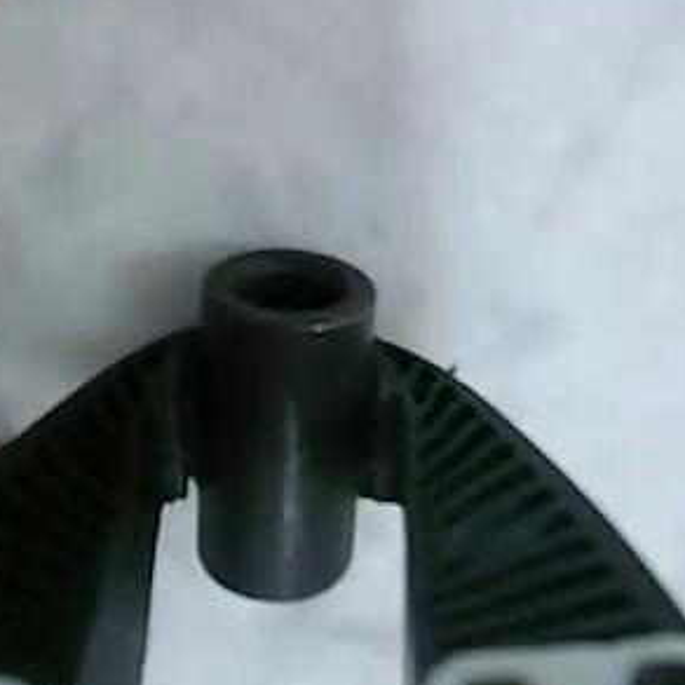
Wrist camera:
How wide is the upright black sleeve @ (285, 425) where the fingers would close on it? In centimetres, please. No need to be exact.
2 cm
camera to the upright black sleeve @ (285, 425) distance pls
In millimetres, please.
111 mm
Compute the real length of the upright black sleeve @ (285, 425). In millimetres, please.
39 mm
